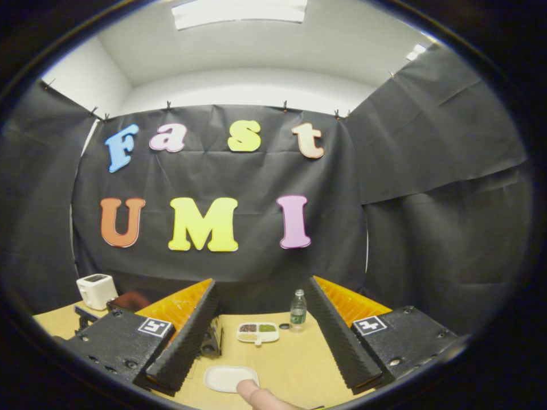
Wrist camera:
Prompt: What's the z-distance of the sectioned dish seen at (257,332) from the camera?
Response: roughly 57.8 centimeters

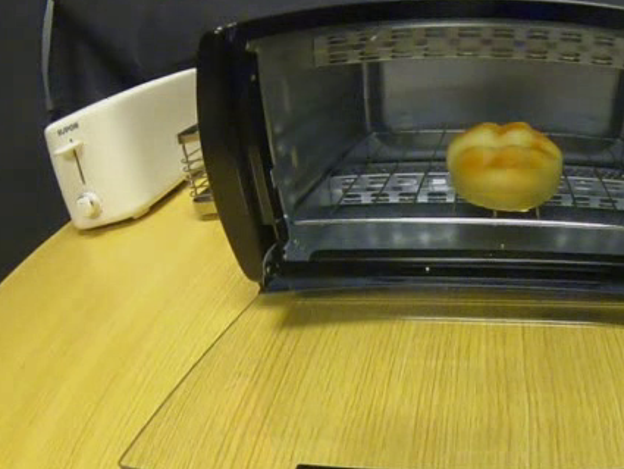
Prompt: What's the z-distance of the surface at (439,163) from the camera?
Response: roughly 38.8 centimeters

